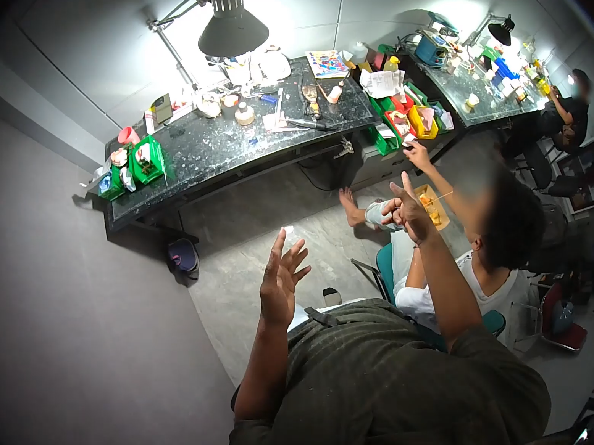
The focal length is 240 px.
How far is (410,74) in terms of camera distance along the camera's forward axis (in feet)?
5.46

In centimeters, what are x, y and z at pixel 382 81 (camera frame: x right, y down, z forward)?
(39.2, -65.6, 89.0)

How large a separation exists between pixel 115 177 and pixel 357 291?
1.42 metres

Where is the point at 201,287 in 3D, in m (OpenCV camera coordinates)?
(-0.614, 0.412, 1.378)

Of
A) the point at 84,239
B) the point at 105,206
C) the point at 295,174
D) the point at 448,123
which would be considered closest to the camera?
the point at 84,239

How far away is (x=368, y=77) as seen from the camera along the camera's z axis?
2.914 feet

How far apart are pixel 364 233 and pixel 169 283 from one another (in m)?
1.26

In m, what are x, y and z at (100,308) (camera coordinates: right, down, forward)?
(-0.778, 0.326, 0.638)

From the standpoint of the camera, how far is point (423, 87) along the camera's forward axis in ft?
5.68

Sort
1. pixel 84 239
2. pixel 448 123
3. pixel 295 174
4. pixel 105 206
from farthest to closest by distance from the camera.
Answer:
pixel 295 174
pixel 448 123
pixel 105 206
pixel 84 239

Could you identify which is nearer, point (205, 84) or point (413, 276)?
point (413, 276)

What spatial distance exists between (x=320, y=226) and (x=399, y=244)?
1.921 ft

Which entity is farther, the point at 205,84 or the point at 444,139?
the point at 444,139

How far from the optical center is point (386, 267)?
3.353ft

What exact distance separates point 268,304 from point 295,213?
1.18m

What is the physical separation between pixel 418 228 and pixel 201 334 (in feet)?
4.49

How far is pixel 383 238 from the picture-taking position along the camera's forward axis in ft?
4.89

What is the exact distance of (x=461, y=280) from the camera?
1.219 ft

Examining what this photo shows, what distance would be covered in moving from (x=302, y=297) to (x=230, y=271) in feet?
1.58

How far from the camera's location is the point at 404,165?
1282 millimetres

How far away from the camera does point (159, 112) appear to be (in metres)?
0.77

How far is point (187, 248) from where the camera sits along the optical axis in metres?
1.19
